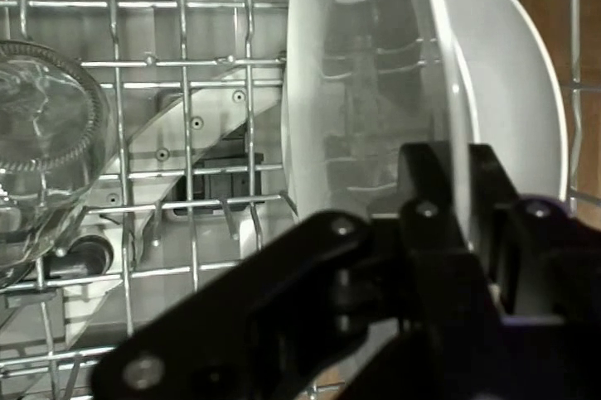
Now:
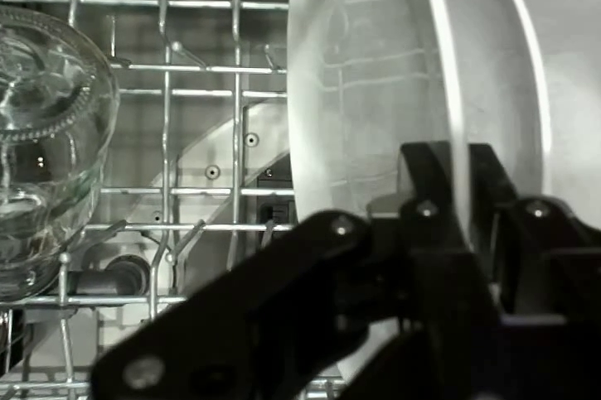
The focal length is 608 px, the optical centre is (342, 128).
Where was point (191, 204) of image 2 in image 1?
[143, 184]
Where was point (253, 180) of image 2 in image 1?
[199, 159]
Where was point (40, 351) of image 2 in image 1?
[8, 330]
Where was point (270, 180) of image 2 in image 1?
[215, 159]
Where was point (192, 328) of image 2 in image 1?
on the gripper
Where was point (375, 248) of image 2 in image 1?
on the gripper
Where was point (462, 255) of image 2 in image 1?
on the gripper
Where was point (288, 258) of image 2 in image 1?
on the gripper
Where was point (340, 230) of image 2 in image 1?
on the gripper
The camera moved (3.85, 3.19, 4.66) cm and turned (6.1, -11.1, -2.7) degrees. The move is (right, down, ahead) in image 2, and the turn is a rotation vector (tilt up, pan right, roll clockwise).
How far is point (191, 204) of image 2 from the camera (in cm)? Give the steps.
Match in image 1: (143, 184)
Lens distortion: small
Without the rotation = (143, 184) rotated by (-6.1, 11.1, 2.7) degrees = (261, 240)
Disparity in x = 261 − 191 = 70 px
Pixels from centre = 261 − 342 = -81 px
Depth = (focal length × move right − pixels from centre × move ahead) ÷ disparity = (608 × 3.85 − (-81) × 4.66) ÷ 70 = (2340.8 − (-377.46)) ÷ 70 = 2718.26 ÷ 70 = 38.8 cm
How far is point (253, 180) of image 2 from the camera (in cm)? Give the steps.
Match in image 1: (199, 159)
Lens distortion: small
Without the rotation = (199, 159) rotated by (-6.1, 11.1, 2.7) degrees = (316, 219)
Disparity in x = 316 − 253 = 63 px
Pixels from centre = 316 − 342 = -26 px
Depth = (focal length × move right − pixels from centre × move ahead) ÷ disparity = (608 × 3.85 − (-26) × 4.66) ÷ 63 = (2340.8 − (-121.16)) ÷ 63 = 2461.96 ÷ 63 = 39.1 cm
